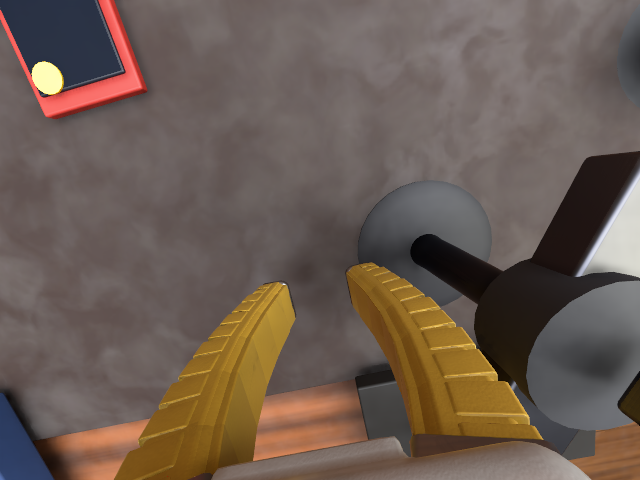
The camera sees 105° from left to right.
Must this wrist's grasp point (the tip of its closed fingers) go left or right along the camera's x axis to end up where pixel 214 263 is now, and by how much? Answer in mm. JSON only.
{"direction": "left", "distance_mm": 90}

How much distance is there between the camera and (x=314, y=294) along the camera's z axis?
217 millimetres

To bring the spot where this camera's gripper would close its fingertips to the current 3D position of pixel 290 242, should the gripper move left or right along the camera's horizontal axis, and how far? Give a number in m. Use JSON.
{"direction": "left", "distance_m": 0.025}

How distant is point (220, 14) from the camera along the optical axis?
0.171 metres

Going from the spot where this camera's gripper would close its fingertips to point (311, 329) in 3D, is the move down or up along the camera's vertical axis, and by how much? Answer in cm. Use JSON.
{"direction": "down", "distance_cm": 4.5}

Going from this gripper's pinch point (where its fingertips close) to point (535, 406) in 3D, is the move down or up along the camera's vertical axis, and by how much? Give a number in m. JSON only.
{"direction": "down", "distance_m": 0.022}

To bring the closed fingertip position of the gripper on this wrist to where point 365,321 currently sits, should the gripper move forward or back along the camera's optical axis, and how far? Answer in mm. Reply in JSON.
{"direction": "back", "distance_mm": 25}

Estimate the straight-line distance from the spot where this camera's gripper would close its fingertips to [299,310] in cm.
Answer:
6.4

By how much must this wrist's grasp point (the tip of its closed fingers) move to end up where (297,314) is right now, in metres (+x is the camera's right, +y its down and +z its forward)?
(-0.020, 0.030, 0.056)

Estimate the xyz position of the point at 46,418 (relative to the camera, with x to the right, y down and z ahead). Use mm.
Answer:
(-268, 175, 242)

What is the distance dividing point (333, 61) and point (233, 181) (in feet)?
0.376

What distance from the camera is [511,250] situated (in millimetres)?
210

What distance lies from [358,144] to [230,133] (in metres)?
0.098

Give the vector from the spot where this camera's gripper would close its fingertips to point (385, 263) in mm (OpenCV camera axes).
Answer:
(54, -17, 39)

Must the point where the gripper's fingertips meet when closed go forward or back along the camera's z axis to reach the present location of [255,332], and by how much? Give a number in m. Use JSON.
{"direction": "back", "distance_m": 0.053}

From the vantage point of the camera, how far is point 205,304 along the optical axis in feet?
0.715

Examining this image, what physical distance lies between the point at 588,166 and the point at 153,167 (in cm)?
24.8

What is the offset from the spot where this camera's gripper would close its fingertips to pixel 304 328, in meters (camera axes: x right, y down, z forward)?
(-0.014, 0.044, 0.059)

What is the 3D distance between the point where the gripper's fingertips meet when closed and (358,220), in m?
0.072

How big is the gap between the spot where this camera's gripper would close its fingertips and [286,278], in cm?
5.7
